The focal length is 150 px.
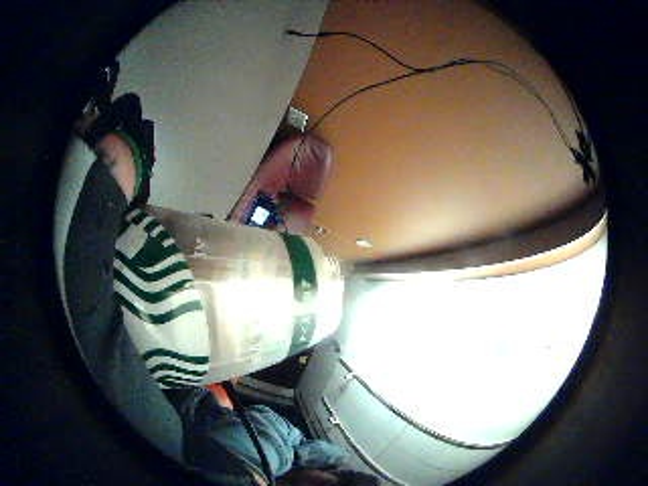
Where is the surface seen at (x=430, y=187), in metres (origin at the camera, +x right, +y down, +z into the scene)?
(0.552, -0.255, 0.716)

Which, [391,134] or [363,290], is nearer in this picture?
[391,134]

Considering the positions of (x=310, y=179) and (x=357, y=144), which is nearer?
(x=357, y=144)

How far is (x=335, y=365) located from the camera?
206.7 centimetres

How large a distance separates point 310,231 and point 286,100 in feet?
5.813

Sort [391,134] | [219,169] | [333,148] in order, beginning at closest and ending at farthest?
[219,169]
[391,134]
[333,148]

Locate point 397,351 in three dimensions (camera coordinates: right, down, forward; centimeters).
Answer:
(83.3, 142.0, 144.7)

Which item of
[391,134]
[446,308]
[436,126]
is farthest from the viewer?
[446,308]

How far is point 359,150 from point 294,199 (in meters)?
0.728

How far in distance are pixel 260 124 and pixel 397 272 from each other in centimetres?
186.5

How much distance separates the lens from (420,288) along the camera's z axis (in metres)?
1.532

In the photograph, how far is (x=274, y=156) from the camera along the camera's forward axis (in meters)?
0.618

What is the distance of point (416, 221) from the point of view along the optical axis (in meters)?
1.020

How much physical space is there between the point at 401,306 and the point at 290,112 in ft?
7.034

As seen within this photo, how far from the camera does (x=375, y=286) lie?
2.170m

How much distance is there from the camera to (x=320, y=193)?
3.695 feet

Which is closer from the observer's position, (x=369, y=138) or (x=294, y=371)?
(x=369, y=138)

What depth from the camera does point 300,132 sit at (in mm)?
706

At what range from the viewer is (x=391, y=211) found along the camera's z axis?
1046 mm

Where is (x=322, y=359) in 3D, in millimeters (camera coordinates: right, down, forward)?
(-107, 2261, 2251)

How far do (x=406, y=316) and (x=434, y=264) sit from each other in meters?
0.744

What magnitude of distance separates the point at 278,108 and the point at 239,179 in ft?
0.905

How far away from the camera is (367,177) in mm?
866
